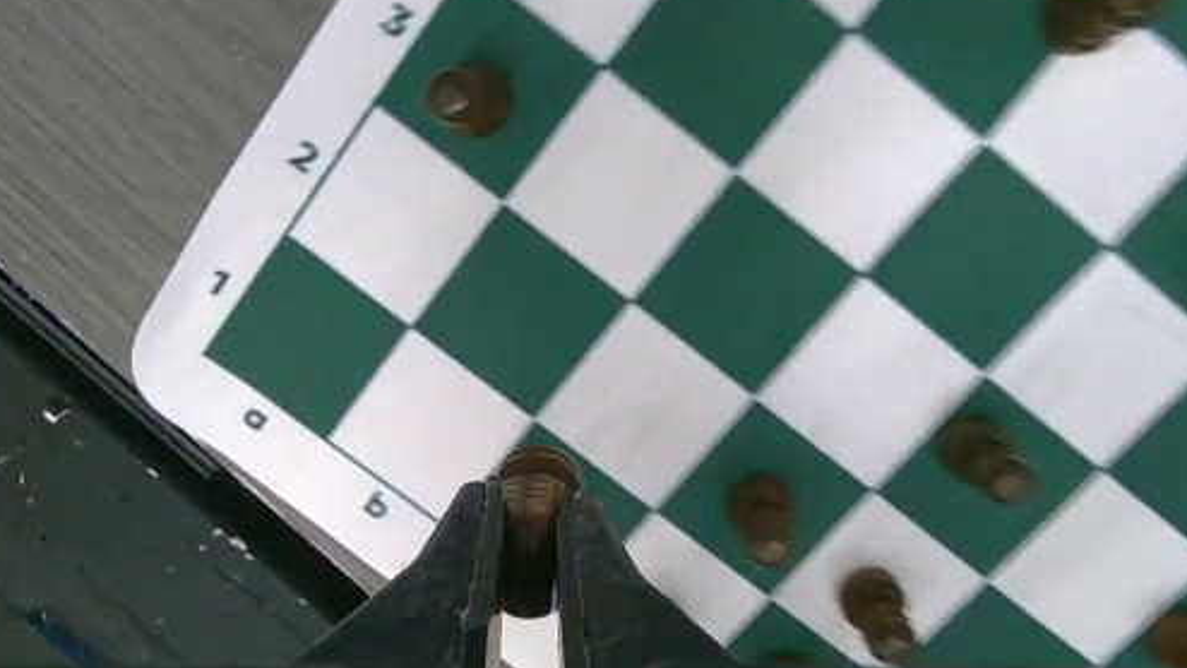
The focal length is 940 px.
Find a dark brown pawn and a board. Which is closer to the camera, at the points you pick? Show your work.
Dark brown pawn: pixel (1092, 8), depth ≈ 17.7 cm
Board: pixel (798, 212), depth ≈ 20.8 cm
Depths: 17.7 < 20.8
Closer: dark brown pawn
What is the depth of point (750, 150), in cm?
20.6
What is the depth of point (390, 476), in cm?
23.5
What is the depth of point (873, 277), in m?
0.211
